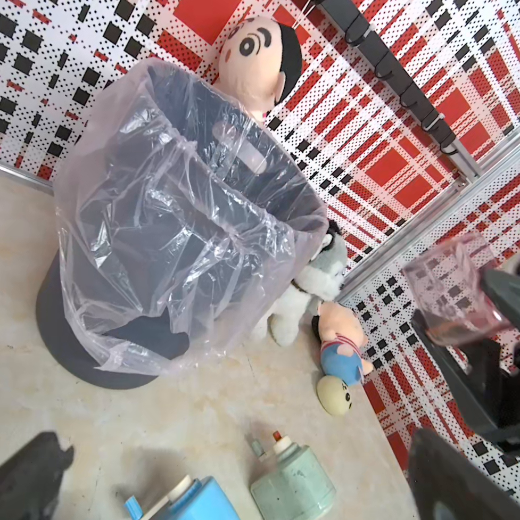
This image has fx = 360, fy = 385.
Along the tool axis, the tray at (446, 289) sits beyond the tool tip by 0.133 meters.
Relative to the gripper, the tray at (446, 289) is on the right.
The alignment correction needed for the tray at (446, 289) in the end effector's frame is 0.138 meters to the right and 0.041 meters down.
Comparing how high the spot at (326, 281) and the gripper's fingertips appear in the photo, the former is higher.
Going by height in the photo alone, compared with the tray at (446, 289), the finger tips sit lower.
